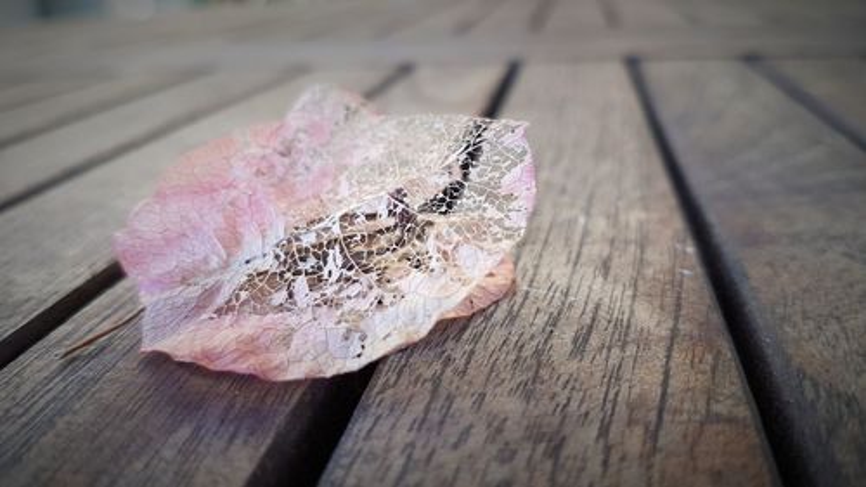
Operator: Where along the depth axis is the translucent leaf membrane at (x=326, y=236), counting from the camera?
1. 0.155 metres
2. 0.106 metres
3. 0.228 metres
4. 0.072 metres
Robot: 1
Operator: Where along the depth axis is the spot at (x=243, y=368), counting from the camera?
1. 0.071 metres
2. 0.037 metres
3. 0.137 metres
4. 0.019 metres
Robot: 3
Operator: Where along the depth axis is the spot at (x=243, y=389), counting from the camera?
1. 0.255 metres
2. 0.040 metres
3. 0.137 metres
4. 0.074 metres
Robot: 3
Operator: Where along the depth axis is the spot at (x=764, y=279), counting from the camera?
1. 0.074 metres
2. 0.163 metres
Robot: 2
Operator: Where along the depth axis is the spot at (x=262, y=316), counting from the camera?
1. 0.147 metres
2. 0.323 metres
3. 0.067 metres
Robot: 1
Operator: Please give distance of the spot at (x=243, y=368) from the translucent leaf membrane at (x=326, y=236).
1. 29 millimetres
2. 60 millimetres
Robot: 1
